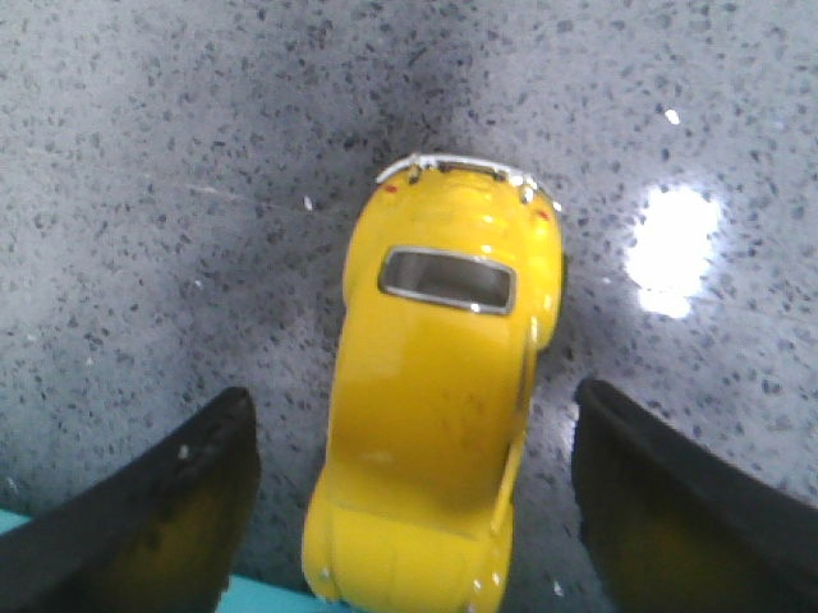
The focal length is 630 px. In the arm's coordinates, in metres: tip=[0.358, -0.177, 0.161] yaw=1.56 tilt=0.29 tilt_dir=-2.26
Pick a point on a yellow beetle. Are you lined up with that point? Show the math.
Yellow beetle: pixel (453, 273)
Spot straight below the gripper: (407, 459)
Error right in the image ~ 0.006 m
Error up in the image ~ 0.034 m
Image right, in the arm's axes = (cos(yaw), sin(yaw)) = (cos(1.56), sin(1.56)) = (0.011, 1.000)
Image up, in the arm's axes = (-sin(yaw), cos(yaw)) = (-1.000, 0.011)
Move = error right * image right + error up * image up = 0.006 * (0.011, 1.000) + 0.034 * (-1.000, 0.011) = (-0.034, 0.006) m
Goal = tip + move = (0.358, -0.177) + (-0.034, 0.006) = (0.324, -0.171) m
Length of the move = sqrt((-0.034)**2 + 0.006**2) = 0.035 m
Lined up (within 0.02 m)? 0.035 >= 0.02, so no
